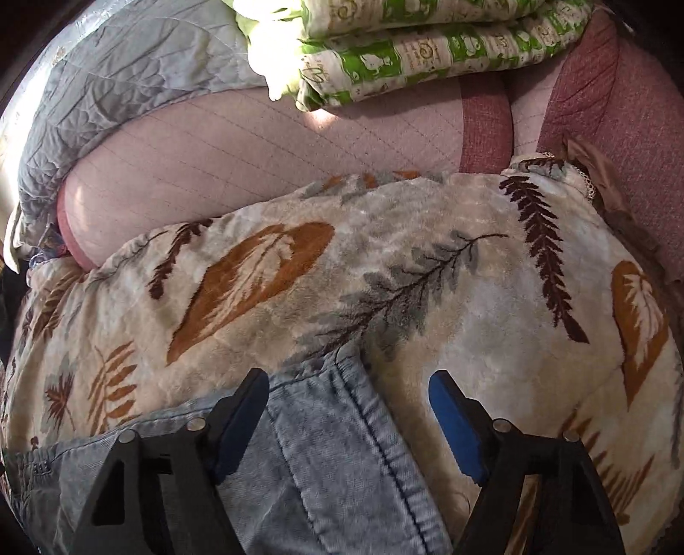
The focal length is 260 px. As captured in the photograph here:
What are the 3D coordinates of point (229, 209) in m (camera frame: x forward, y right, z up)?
(0.290, -0.146, 0.114)

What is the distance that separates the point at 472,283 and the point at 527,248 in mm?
82

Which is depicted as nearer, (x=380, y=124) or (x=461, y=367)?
(x=461, y=367)

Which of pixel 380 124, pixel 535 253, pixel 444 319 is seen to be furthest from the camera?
pixel 380 124

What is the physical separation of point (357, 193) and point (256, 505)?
0.28m

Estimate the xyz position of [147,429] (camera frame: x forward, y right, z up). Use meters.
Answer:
(0.137, -0.150, -0.097)

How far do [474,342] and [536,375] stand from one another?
0.05 meters

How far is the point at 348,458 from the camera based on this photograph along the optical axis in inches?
4.98

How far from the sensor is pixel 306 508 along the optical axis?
0.365 ft

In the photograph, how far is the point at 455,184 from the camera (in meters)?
0.26

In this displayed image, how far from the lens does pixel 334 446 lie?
0.431 ft

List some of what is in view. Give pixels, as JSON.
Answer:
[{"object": "folded green-patterned quilt", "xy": [427, 56]}]

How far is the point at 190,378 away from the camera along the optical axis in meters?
0.17

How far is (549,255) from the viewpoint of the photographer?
0.611ft

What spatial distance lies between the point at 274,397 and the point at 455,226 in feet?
0.67

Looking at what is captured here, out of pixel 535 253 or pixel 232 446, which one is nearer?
pixel 232 446

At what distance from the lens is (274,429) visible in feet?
0.47

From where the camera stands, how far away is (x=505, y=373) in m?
0.14
